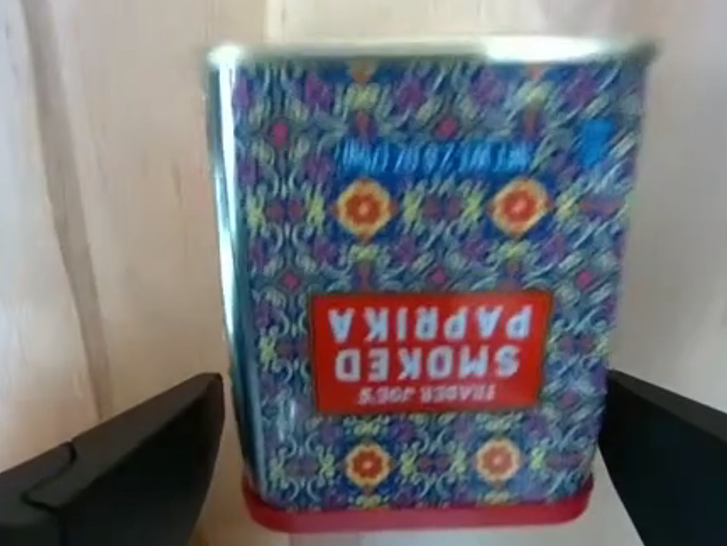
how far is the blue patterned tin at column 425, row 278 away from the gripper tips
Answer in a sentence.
The separation between the fingertips and the blue patterned tin at column 425, row 278 measures 0.04 m.
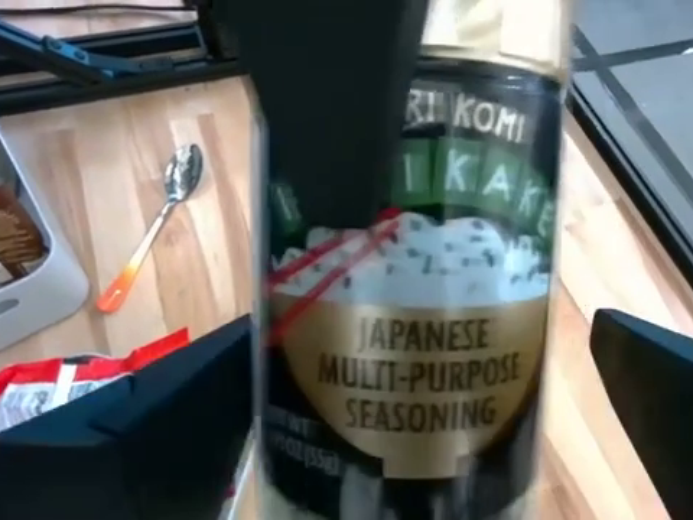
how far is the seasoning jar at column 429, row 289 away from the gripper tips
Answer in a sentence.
The separation between the fingertips and the seasoning jar at column 429, row 289 measures 0.04 m.
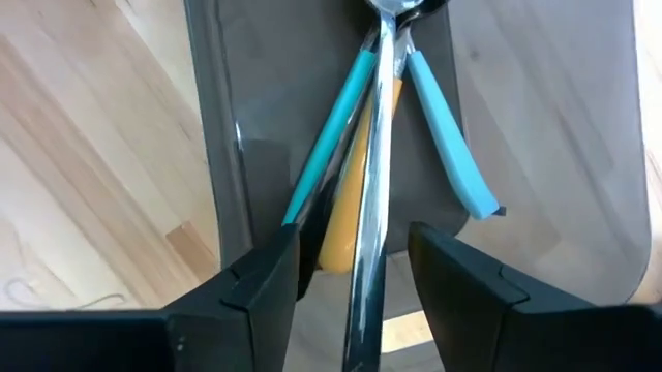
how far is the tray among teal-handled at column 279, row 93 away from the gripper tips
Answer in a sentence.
The separation between the fingertips and the tray among teal-handled at column 279, row 93 measures 0.09 m.
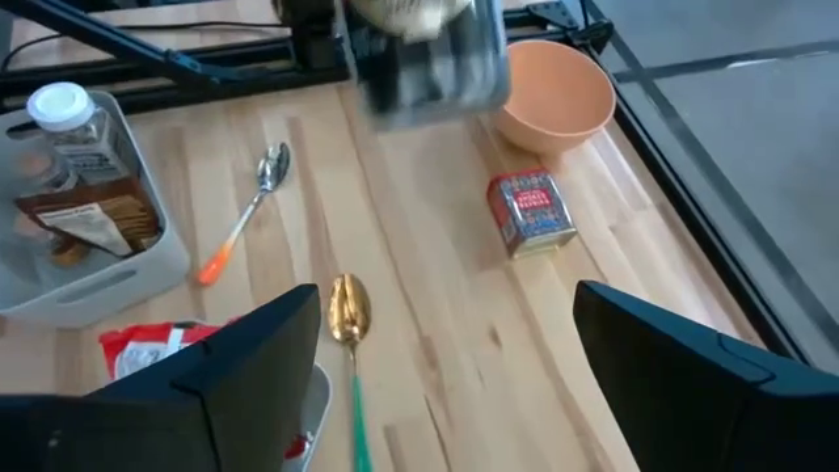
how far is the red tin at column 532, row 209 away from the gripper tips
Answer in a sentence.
The separation between the fingertips and the red tin at column 532, row 209 measures 0.35 m.
